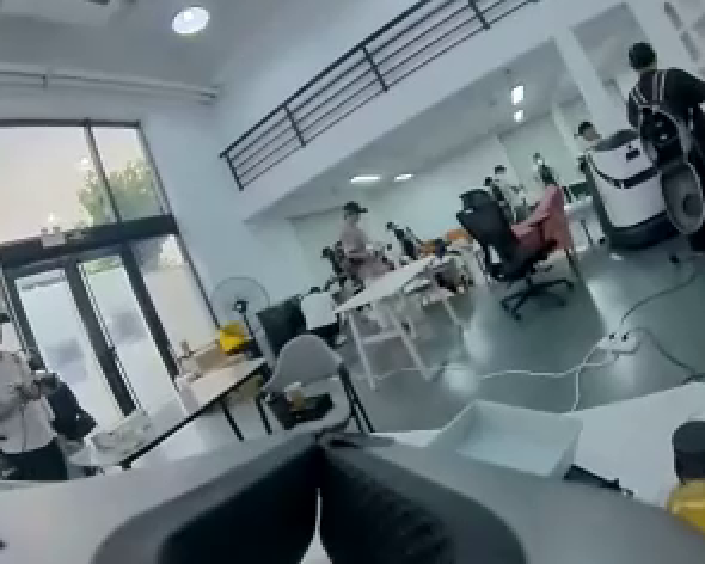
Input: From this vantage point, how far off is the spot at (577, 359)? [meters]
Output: About 2.0 m from the camera.
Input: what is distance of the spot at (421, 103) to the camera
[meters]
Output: About 4.2 m.
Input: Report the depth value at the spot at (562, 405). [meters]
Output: Roughly 1.7 m from the viewpoint.
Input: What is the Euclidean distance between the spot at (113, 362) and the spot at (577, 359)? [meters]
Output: 4.7 m or so.
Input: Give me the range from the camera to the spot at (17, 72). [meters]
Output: Somewhere near 2.8 m.
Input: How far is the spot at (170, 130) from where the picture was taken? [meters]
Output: 5.1 m from the camera.
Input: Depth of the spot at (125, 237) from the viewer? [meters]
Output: 4.3 m, roughly.
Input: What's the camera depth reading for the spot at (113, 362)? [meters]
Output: It's roughly 3.9 m from the lens.
